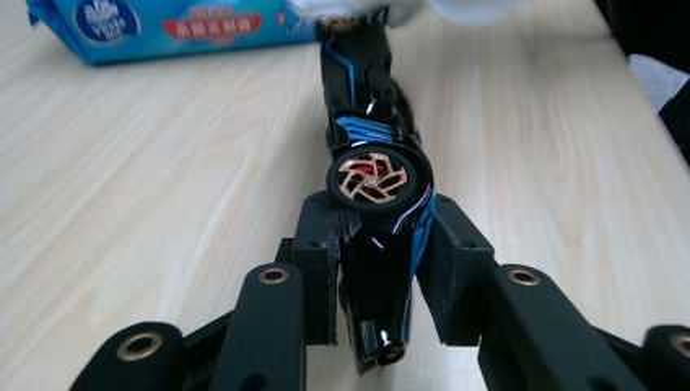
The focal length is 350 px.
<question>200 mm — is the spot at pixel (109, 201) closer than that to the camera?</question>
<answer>Yes.</answer>
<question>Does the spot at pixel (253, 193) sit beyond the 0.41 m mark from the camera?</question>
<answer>No.</answer>
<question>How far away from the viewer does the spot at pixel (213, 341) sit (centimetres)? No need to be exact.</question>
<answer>About 6 cm.</answer>
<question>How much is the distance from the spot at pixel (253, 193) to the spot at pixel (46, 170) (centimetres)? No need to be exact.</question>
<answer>About 11 cm.</answer>
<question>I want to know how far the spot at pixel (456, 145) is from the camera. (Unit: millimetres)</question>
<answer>About 193 mm.</answer>
